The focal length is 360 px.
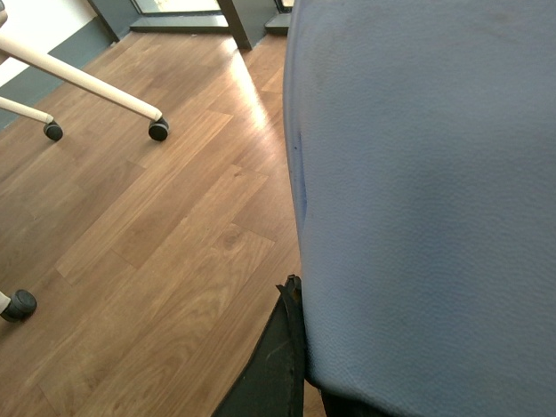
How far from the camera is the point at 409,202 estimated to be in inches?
2.57

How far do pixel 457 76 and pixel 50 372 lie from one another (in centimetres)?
76.3

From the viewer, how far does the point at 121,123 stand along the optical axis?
3.851 ft

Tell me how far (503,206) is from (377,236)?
2.2 centimetres

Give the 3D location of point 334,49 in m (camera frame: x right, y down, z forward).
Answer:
(0.012, -0.035, 0.078)

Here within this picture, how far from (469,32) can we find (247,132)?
0.855 m

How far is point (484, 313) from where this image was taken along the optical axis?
0.198 feet

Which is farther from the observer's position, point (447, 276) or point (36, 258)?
point (36, 258)

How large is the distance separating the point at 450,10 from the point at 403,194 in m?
0.037

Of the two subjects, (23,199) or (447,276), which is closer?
(447,276)

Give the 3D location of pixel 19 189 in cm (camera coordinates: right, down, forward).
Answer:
(-81.3, -5.9, 109.9)

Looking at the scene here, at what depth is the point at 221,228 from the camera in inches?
27.49

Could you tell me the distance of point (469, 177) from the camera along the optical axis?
6.2 centimetres

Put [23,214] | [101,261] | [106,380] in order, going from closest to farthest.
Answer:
[106,380]
[101,261]
[23,214]

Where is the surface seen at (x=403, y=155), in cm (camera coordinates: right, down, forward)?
(2.3, -1.0, 6.6)

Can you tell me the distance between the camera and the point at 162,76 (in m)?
1.329

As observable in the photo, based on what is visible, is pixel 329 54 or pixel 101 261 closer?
pixel 329 54

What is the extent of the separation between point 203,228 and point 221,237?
55 millimetres

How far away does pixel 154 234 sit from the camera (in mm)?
748

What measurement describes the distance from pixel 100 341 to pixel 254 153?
494 millimetres

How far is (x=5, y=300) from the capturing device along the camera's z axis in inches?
28.75

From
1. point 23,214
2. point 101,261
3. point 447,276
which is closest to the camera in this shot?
point 447,276

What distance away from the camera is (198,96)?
3.705ft
